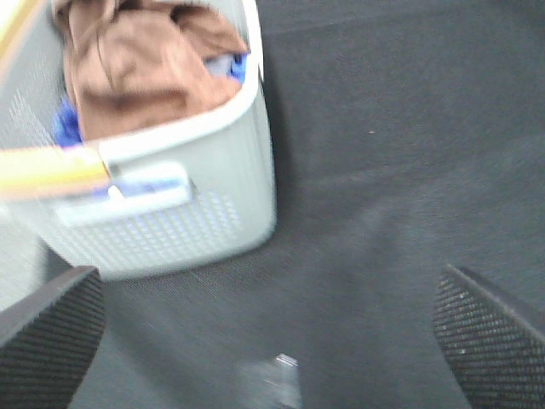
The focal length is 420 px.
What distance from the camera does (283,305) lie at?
0.42 meters

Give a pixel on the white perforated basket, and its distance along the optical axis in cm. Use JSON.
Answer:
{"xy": [205, 205], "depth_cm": 37.2}

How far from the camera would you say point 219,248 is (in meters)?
0.43

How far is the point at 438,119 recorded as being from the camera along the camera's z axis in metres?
0.53

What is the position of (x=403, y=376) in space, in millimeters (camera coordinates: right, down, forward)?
(113, 162, 361)

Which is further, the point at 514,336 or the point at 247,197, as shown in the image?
the point at 247,197

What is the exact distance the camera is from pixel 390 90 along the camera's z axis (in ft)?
1.90

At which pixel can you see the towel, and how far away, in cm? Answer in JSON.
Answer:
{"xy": [145, 68], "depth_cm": 56.9}

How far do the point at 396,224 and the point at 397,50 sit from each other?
30.8 cm

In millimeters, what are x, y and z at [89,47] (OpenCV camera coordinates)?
(-232, -178, 543)

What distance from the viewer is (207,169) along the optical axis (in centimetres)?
33.8

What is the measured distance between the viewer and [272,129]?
0.57 metres

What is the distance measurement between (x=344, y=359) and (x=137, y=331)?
206 mm

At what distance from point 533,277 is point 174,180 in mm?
336

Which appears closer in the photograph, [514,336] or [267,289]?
[514,336]

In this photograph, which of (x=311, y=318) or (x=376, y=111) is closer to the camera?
(x=311, y=318)

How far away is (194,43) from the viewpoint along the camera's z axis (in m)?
0.60

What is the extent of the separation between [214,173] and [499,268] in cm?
28.3

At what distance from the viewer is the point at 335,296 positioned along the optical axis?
41.3 centimetres

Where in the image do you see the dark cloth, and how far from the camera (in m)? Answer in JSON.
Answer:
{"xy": [400, 129], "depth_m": 0.533}
